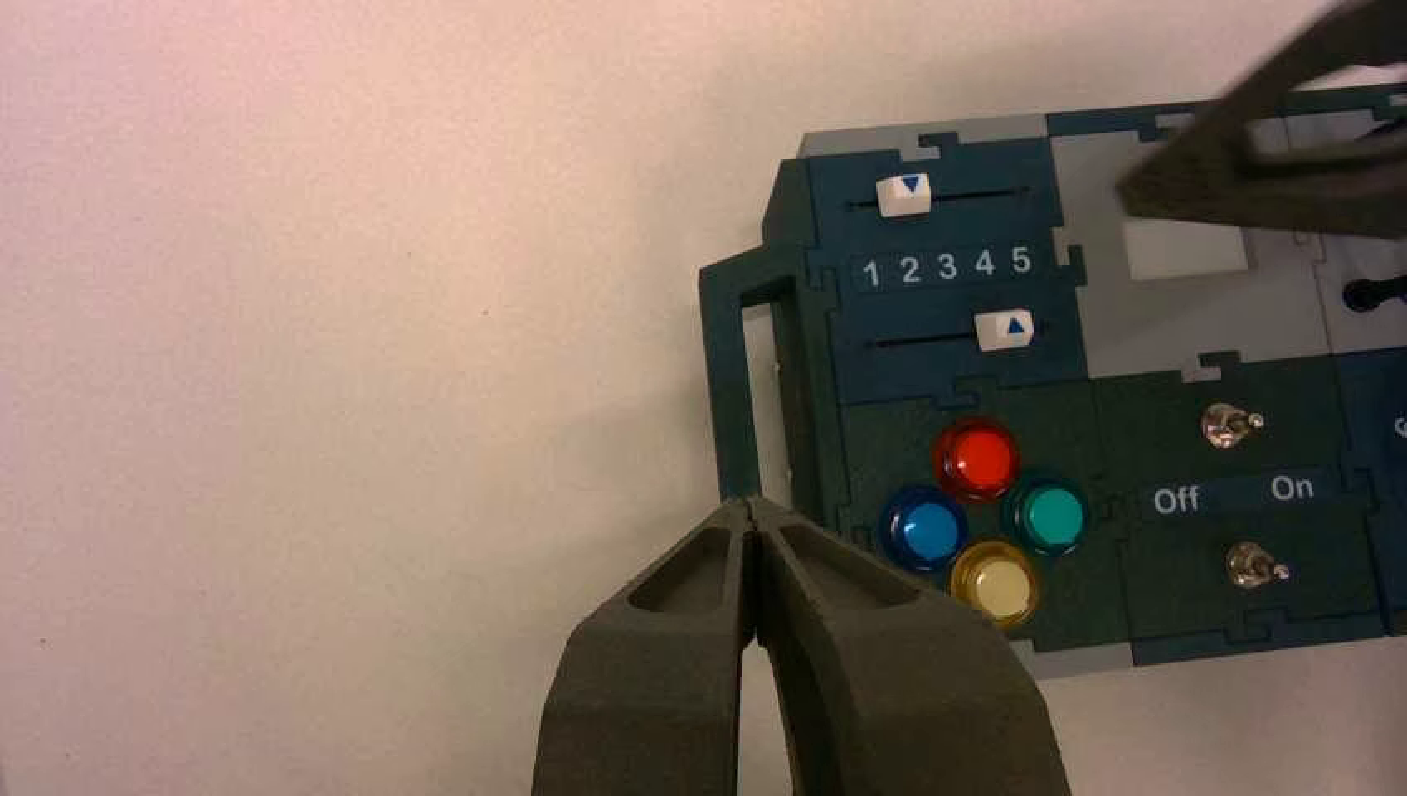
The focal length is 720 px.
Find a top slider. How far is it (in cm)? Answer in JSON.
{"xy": [905, 194], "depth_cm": 26.9}
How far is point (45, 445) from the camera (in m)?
0.35
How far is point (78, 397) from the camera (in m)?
0.35
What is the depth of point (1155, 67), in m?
0.39
